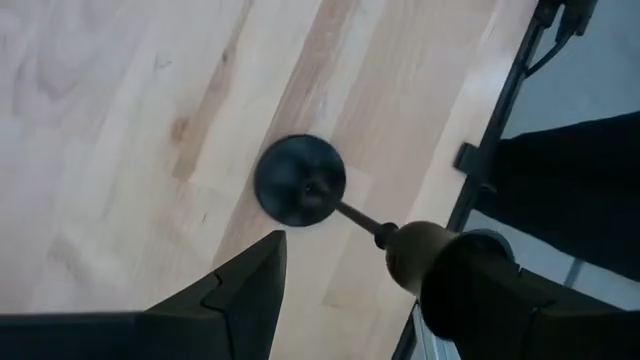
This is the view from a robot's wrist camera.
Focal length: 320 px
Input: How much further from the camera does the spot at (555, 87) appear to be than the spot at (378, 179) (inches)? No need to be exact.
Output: 48
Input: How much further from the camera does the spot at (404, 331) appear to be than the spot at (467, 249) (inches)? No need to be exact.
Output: 9
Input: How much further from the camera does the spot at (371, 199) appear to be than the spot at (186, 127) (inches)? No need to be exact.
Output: 2
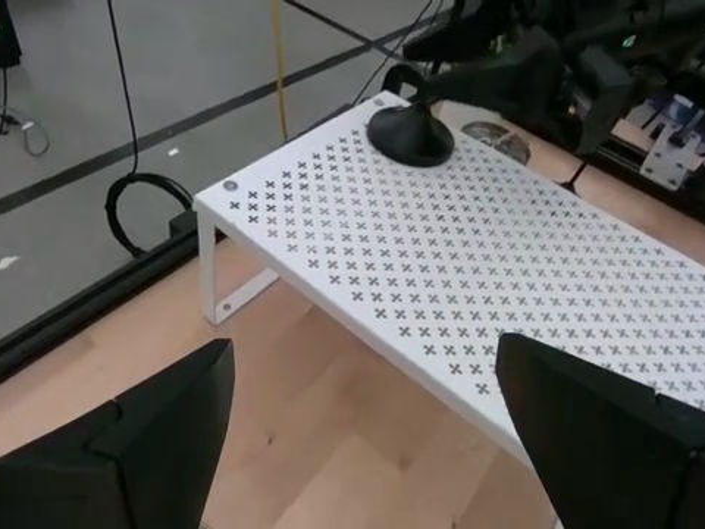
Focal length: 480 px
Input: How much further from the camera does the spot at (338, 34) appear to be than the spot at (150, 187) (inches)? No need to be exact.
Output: 46
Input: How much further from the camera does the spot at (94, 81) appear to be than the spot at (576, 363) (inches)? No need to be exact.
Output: 76
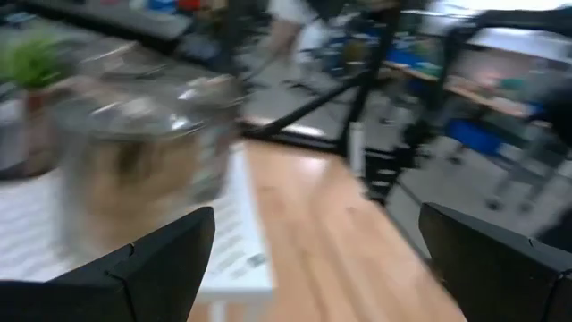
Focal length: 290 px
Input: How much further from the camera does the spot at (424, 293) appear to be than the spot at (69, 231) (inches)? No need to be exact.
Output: 11
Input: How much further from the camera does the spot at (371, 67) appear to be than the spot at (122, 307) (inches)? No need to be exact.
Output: 26
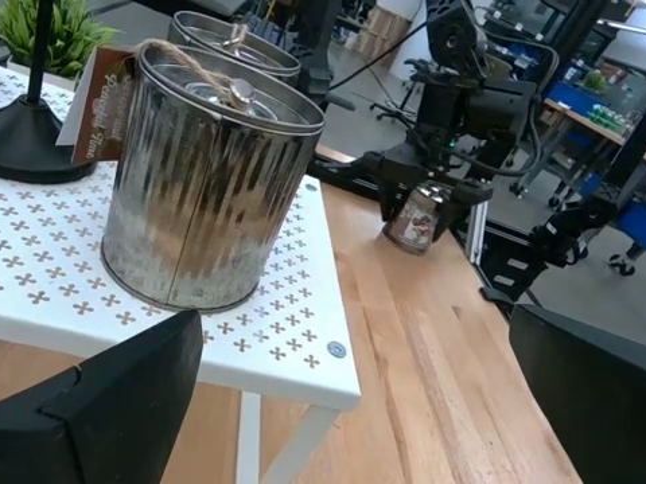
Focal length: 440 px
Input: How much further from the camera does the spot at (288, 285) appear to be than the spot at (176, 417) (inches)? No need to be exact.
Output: 6
